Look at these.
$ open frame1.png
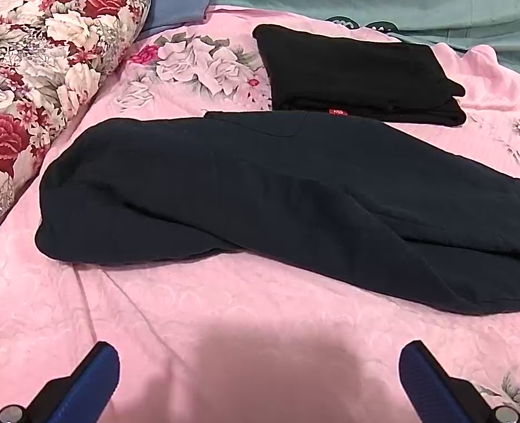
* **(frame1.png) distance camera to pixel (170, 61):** 17.8 inches.
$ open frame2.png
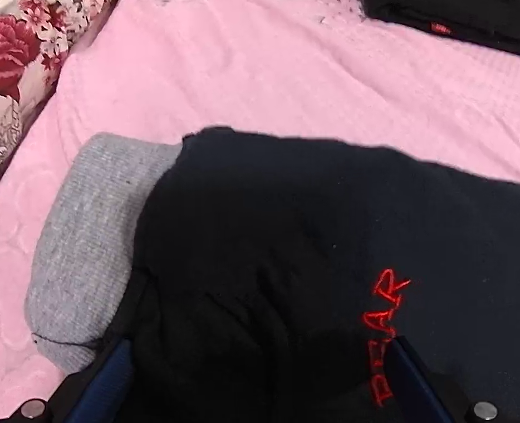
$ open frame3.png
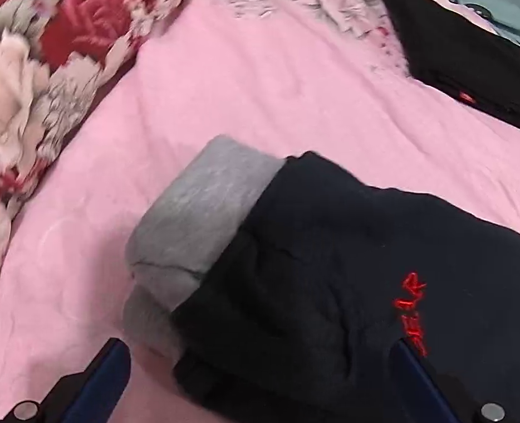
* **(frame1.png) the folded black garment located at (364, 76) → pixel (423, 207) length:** 8.2 inches.
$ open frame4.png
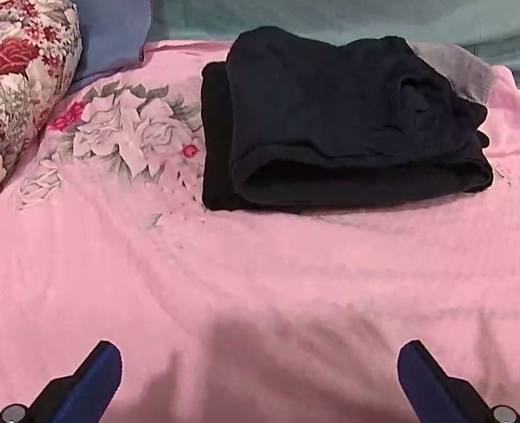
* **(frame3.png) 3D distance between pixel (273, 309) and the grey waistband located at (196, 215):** 1.9 inches.
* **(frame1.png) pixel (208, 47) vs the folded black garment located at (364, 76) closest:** The folded black garment located at (364, 76).
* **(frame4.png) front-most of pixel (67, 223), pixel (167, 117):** Pixel (67, 223).
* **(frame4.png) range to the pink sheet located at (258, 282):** 8.2 inches.
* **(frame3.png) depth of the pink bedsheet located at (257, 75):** 10.1 inches.
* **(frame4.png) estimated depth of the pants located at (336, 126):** 8.8 inches.
